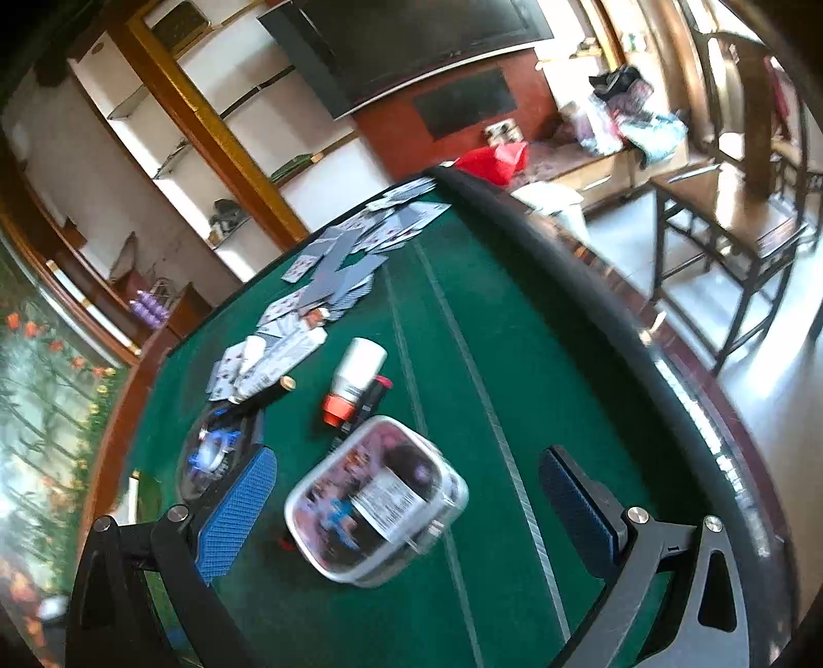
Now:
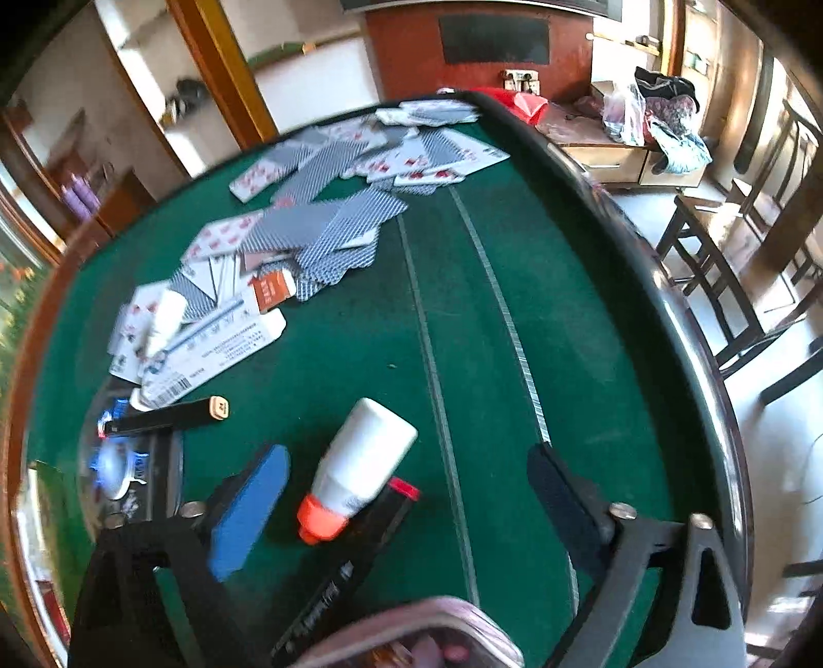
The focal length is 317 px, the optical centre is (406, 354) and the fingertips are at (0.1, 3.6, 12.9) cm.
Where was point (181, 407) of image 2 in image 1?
[265, 391]
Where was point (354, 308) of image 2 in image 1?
[360, 315]
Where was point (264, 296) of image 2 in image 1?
[311, 321]
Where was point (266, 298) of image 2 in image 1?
[312, 322]
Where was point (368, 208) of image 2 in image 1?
[366, 265]
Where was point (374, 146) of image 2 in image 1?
[368, 228]
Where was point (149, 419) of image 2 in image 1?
[242, 406]
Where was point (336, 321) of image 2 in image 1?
[351, 324]
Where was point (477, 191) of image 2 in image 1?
[428, 235]
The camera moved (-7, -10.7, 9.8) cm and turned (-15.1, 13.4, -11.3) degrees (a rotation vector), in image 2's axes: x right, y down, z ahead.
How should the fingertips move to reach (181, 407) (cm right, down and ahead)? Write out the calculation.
Same point in image 1: (265, 391)
Lens distortion: too large to triangulate
Depth ≈ 15.9 cm
Right of the camera ≈ -14.0 cm
Down from the camera ≈ 3.3 cm
From the fingertips = (right, down, depth) - fingertips = (-14.0, 3.3, 15.9) - (0.1, 3.6, 12.9) = (-14.1, -0.3, 3.0) cm
Between the fingers? no
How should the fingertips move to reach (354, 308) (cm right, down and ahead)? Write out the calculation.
Same point in image 1: (360, 315)
Lens distortion: small
Without the rotation = (360, 315) rotated by (15.1, -13.4, 11.3) degrees = (292, 202)
Shift in y = 202 - 308 = -106 px
Pixels from centre = 202 - 354 = -152 px
Depth = (focal length · move down - pixels from centre · move ahead) / shift = (317 · (-10.7) - (-152) · 9.8) / (-106) = (-3391.9 - (-1489.6)) / (-106) = -1902.3 / (-106) = 17.9 cm
Right of the camera = (x - centre x) · depth / focal length = (354 - 406) · 17.9 / 317 = -2.9 cm
Down from the camera = (y - centre y) · depth / focal length = (308 - 354) · 17.9 / 317 = -2.6 cm
From the fingertips = (right, down, depth) - fingertips = (-2.9, -2.6, 17.9) - (0.1, 3.6, 12.9) = (-3.0, -6.2, 5.0) cm
Between the fingers? no
